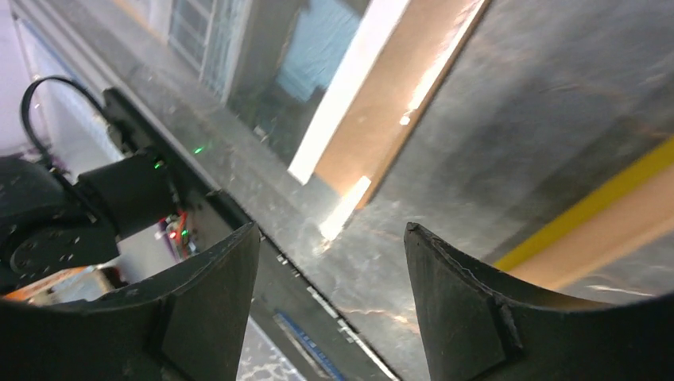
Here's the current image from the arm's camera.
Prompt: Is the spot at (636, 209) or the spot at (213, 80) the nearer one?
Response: the spot at (636, 209)

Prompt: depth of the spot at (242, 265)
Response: 12 centimeters

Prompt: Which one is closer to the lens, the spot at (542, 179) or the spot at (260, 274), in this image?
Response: the spot at (542, 179)

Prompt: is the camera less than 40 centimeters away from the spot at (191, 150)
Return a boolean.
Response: true

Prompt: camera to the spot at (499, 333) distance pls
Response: 6 centimeters

